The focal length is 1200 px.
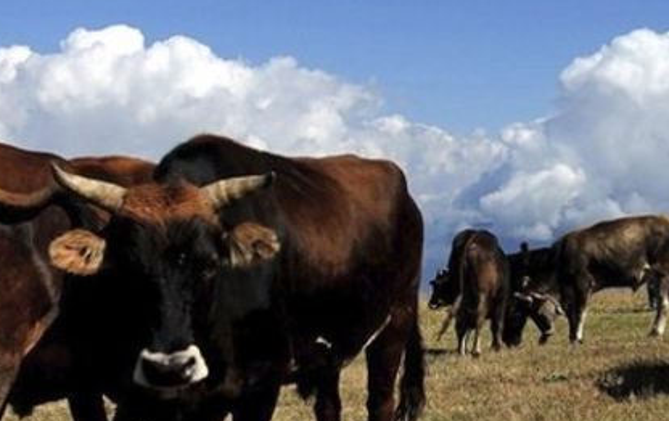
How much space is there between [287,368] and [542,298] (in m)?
22.3

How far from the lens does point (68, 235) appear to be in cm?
625

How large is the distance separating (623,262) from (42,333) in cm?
2353

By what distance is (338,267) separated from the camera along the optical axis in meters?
7.94

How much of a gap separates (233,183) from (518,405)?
7.93 metres

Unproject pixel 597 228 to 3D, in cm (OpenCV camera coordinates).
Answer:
(656, 46, 2976)

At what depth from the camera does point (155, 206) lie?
20.6 ft

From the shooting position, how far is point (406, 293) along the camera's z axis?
31.7 ft

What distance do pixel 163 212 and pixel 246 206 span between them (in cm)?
95

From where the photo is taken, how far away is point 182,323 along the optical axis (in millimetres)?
5888

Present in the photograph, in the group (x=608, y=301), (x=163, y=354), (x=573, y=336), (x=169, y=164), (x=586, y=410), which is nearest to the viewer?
(x=163, y=354)

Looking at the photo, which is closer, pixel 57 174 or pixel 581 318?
pixel 57 174

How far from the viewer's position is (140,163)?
29.0 feet

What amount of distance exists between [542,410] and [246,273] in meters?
7.30

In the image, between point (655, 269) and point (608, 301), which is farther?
point (608, 301)

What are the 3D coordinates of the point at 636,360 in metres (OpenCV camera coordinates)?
(4.23, 2.11, 16.67)

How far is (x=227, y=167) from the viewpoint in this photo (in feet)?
24.6

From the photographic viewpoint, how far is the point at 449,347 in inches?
1021

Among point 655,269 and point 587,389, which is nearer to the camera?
point 587,389

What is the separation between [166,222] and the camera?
20.2 ft

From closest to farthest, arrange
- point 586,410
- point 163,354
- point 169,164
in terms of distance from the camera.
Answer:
point 163,354 → point 169,164 → point 586,410

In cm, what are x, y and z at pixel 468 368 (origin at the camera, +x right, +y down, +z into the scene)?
(200, 236, 1771)

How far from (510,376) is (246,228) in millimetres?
10709
